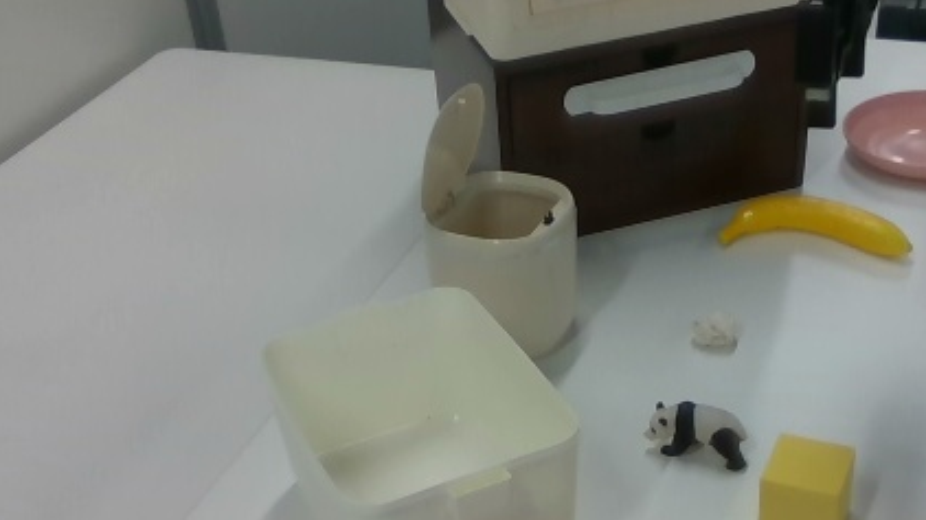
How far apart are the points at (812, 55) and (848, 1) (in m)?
0.045
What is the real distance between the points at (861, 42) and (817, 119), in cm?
10.2
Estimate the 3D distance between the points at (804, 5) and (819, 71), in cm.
4.9
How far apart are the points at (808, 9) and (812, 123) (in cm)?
9.9
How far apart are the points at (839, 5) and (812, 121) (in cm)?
8.8
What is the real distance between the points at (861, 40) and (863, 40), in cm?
0.2
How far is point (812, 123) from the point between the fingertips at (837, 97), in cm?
5.0
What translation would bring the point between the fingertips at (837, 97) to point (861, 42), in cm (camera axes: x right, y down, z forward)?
2.2, -4.6, 1.1
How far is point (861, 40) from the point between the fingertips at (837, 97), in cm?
5.3
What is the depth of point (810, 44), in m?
0.955
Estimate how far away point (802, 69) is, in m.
0.966
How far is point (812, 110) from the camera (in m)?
1.001
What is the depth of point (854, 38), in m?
1.059
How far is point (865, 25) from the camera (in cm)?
104.8
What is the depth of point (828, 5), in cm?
93.9
